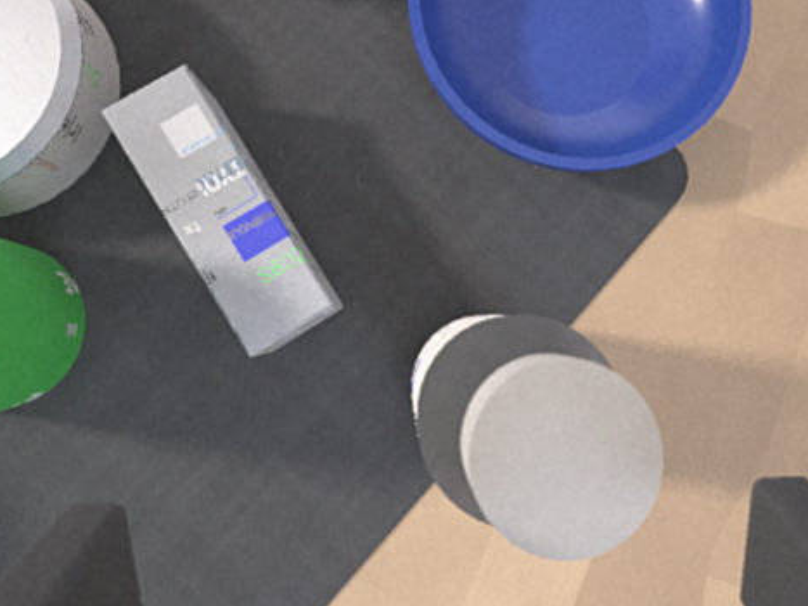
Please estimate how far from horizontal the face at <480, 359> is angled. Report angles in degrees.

70

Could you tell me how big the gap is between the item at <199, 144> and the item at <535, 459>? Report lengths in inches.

1.1

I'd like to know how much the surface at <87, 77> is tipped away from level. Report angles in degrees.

88

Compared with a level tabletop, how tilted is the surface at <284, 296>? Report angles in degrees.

0

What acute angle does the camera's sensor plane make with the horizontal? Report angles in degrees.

1

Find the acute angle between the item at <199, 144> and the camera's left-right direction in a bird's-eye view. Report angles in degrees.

58

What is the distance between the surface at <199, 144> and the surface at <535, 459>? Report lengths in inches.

5.4

